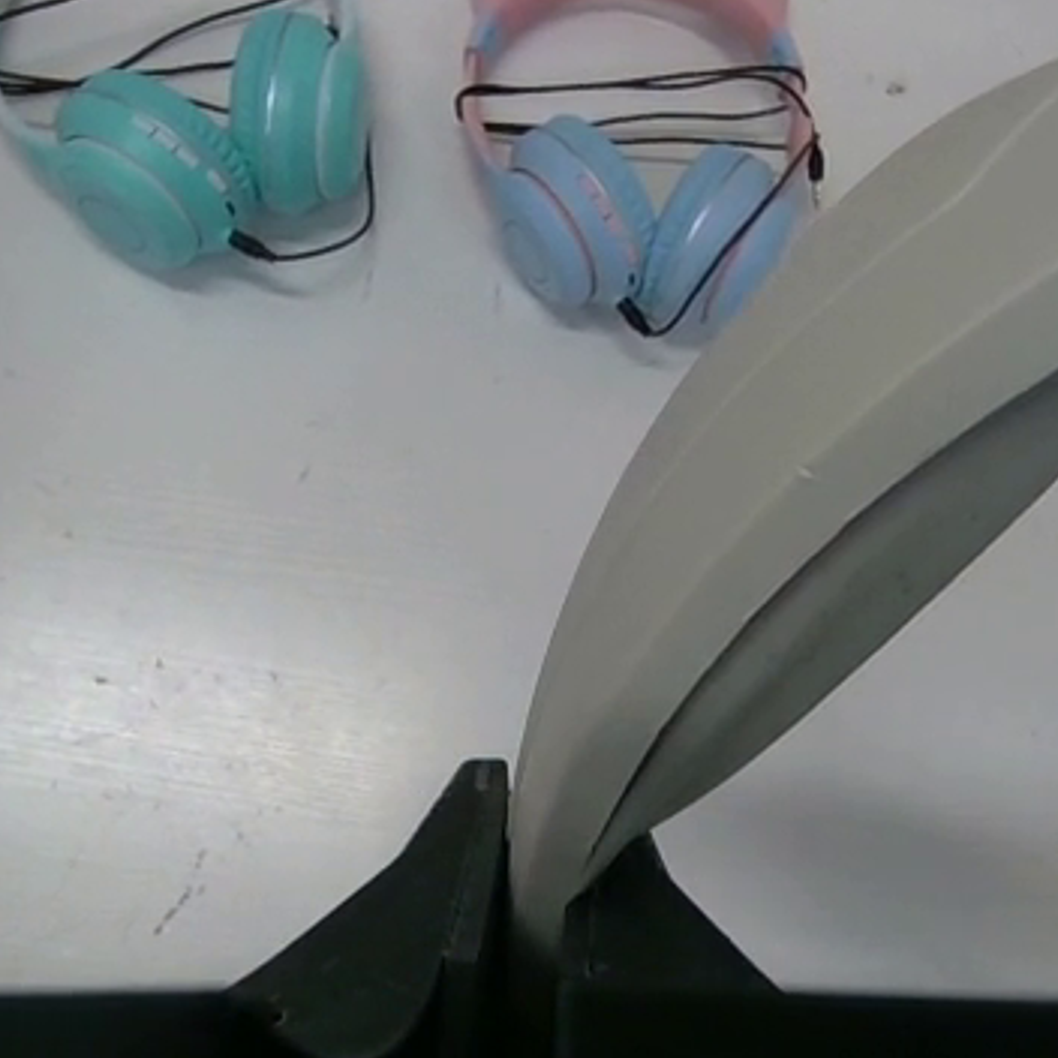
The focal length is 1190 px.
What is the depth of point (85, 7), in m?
0.57
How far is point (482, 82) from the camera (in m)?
0.59
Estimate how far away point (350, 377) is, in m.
0.57
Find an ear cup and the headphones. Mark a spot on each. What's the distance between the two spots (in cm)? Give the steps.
Ear cup: pixel (148, 169), depth ≈ 49.6 cm
Headphones: pixel (587, 238), depth ≈ 53.6 cm
Difference across the image ≈ 18.6 cm
Depth difference = 53.6 − 49.6 = 4.0 cm
Distance = √(difference across the image² + depth difference²) = √(18.6² + 4.0²) = 19.0 cm
